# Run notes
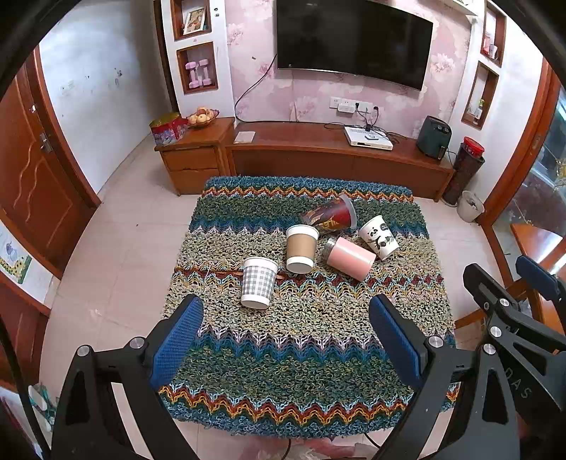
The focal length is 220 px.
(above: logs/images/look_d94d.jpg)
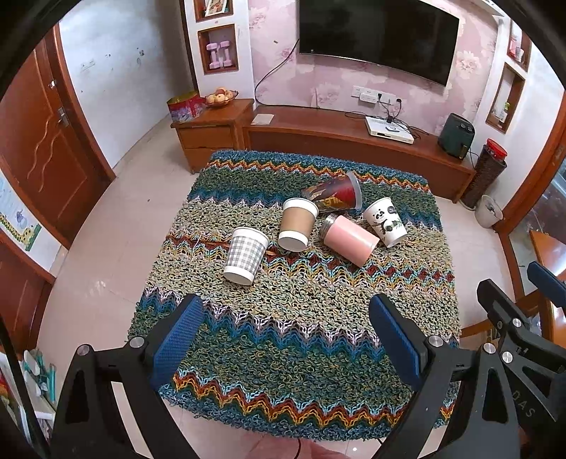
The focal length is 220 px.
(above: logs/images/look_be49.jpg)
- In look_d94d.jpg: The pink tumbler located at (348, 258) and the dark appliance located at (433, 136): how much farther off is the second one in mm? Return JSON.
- {"result_mm": 797}
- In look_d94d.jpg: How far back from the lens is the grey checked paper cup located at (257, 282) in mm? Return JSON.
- {"result_mm": 385}
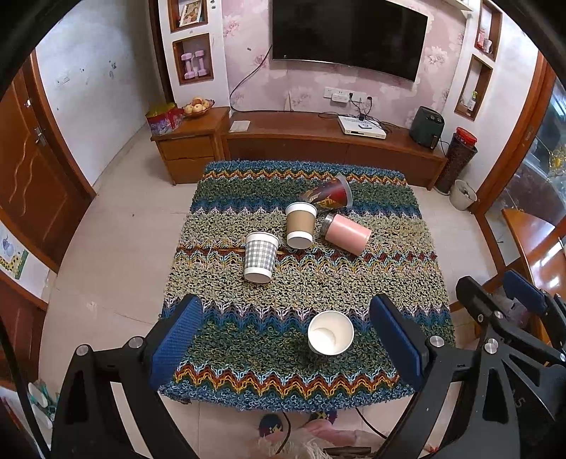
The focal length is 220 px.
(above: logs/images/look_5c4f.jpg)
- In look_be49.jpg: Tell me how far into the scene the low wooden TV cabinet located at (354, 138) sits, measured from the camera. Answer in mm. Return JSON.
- {"result_mm": 1219}
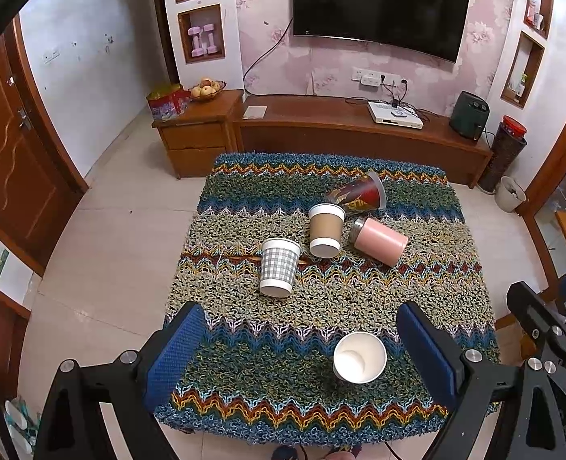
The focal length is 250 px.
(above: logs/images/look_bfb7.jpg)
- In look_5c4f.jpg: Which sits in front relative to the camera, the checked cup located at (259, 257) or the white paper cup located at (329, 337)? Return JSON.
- {"result": "white paper cup"}
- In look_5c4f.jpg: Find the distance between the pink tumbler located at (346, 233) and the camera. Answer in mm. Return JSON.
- {"result_mm": 442}
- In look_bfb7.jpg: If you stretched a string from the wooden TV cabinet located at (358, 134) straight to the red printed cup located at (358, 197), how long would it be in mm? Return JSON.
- {"result_mm": 1020}
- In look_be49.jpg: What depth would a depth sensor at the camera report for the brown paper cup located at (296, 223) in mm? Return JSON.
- {"result_mm": 383}
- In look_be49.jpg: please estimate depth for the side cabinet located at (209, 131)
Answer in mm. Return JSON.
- {"result_mm": 1224}
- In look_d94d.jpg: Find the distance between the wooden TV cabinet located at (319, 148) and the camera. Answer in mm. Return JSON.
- {"result_mm": 1316}
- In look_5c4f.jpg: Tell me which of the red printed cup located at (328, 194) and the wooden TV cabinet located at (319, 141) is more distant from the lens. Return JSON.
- {"result": "wooden TV cabinet"}
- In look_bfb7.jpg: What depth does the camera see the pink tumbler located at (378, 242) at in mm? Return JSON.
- {"result_mm": 422}
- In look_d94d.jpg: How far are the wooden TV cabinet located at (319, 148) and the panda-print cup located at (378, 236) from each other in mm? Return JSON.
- {"result_mm": 1038}
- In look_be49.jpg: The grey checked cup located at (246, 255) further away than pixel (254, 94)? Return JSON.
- {"result": false}
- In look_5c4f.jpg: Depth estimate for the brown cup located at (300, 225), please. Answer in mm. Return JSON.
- {"result_mm": 444}
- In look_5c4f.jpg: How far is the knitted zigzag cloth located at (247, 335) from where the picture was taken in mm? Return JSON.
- {"result_mm": 376}
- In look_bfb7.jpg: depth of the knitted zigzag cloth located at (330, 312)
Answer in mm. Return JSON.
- {"result_mm": 406}
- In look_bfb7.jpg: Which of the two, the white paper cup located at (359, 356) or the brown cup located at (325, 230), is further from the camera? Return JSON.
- {"result": "brown cup"}
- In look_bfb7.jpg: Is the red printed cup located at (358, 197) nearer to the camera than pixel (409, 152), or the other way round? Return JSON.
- {"result": "red printed cup located at (358, 197)"}
